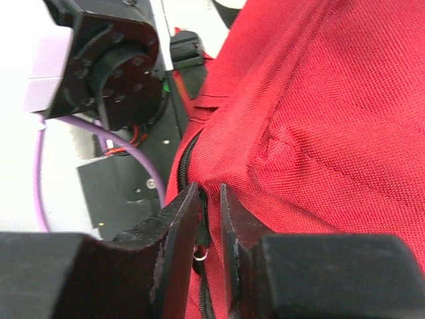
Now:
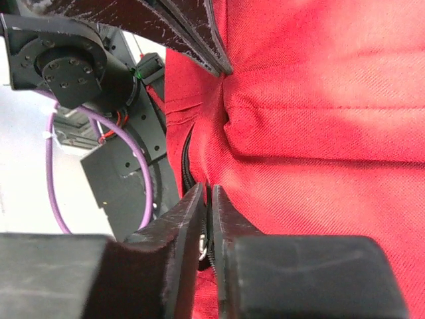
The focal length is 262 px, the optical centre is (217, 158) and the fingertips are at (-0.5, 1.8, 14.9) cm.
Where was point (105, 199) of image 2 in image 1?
[102, 220]
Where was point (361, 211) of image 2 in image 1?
out of view
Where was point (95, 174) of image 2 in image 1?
[93, 188]
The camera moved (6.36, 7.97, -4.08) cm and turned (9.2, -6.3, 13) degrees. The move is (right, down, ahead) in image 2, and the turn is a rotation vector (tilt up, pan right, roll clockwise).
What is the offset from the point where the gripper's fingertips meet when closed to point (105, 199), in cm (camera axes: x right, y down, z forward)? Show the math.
Same point in image 1: (102, 220)
Lens distortion: small
Without the rotation = (102, 220) rotated by (-9.2, 6.3, -13) degrees = (151, 285)
Parallax in y = 285 - 199 = 86 px
Pixels from centre = 285 - 158 = 127 px
Depth = (focal length * move down - pixels from centre * move ahead) / parallax = (262 * 7.97 - 127 * (-4.08)) / 86 = (2088.14 - (-518.16)) / 86 = 2606.3 / 86 = 30.3 cm
Right of the camera: about -13.1 cm
Down from the camera: about 4.8 cm
Offset = (right, down, depth) - fingertips = (-13.1, 4.8, 30.3) - (-0.5, 1.8, 14.9) = (-12.6, 3.0, 15.4) cm
If I closed now, would that point be between the fingertips? no
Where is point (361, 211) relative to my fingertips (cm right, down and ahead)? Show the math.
Same point in image 1: out of view, so can't triangulate
Estimated depth: about 14.3 cm
Right of the camera = (x - centre x) * depth / focal length = (361 - 217) * 14.3 / 262 = 7.9 cm
Down from the camera = (y - centre y) * depth / focal length = (211 - 158) * 14.3 / 262 = 2.9 cm
Offset = (right, down, depth) - fingertips = (7.9, 2.9, 14.3) - (-0.5, 1.8, 14.9) = (8.4, 1.1, -0.6) cm
If I closed now, would that point be between the fingertips? no
